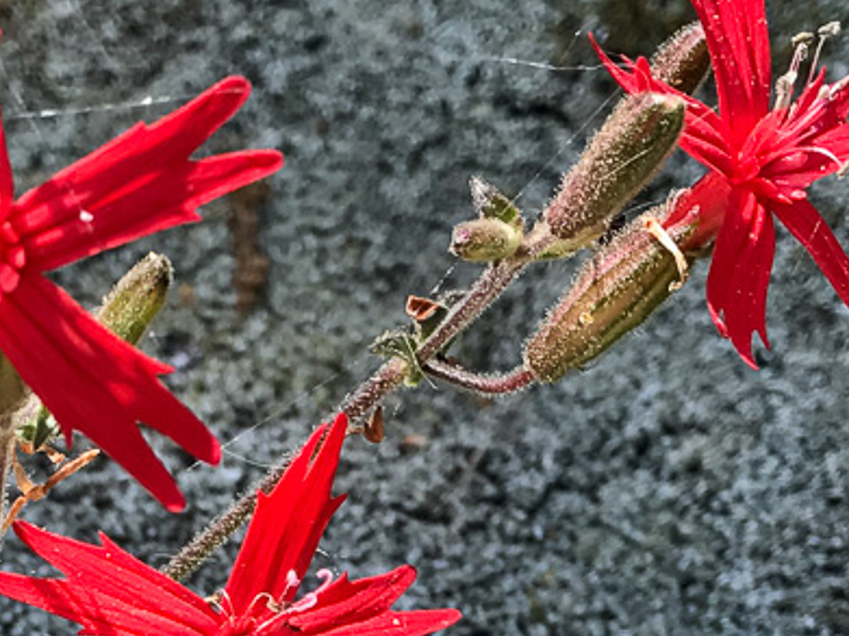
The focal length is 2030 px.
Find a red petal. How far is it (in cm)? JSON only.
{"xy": [137, 183], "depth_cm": 13.4}
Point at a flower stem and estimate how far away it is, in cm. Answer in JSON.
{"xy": [248, 500], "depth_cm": 15.8}
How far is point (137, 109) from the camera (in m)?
0.22
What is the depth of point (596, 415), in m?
0.23
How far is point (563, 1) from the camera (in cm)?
22.7
